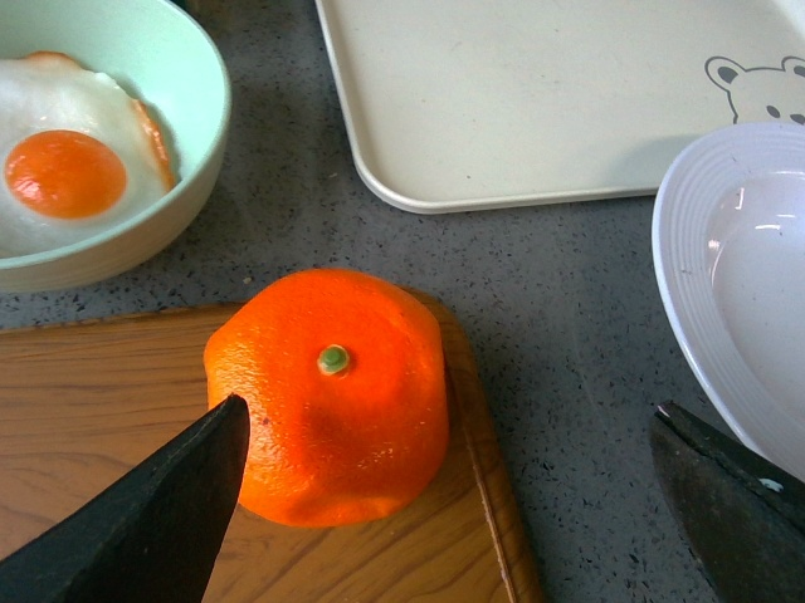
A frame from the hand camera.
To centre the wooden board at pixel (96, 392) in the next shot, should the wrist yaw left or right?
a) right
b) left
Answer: b)
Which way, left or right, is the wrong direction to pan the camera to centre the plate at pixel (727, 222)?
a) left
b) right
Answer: a)
